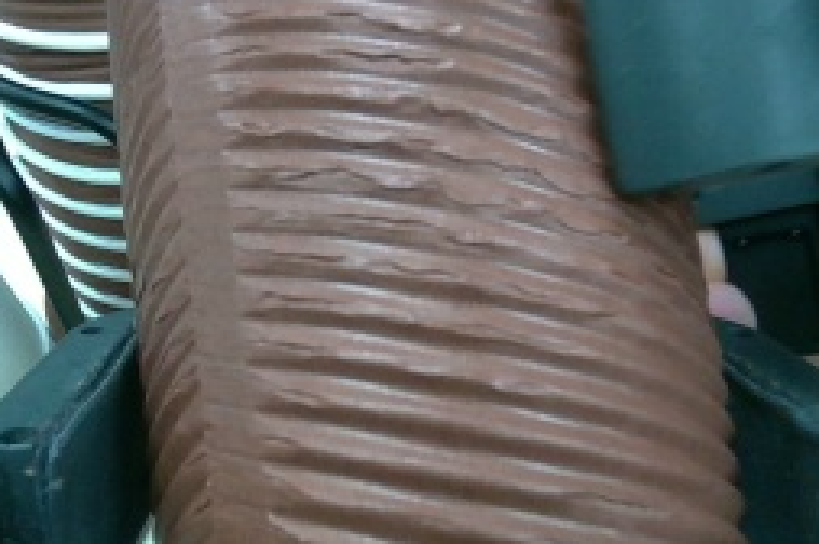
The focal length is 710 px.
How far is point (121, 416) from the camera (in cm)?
8.1
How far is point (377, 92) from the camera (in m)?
0.060
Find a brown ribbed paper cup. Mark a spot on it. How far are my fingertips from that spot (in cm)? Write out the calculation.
Where the fingertips would meet: pixel (408, 348), depth ~ 11.4 cm
Brown ribbed paper cup: pixel (425, 283), depth ~ 5.9 cm
Forward = object depth - fingertip depth = 5.9 - 11.4 = -5.5 cm
Right of the fingertips ~ -0.3 cm
Down from the fingertips ~ -0.9 cm
Total distance = sqrt(forward**2 + right**2 + down**2) = sqrt((-5.5)**2 + (-0.3)**2 + (-0.9)**2) = 5.6 cm
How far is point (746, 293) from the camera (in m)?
0.145
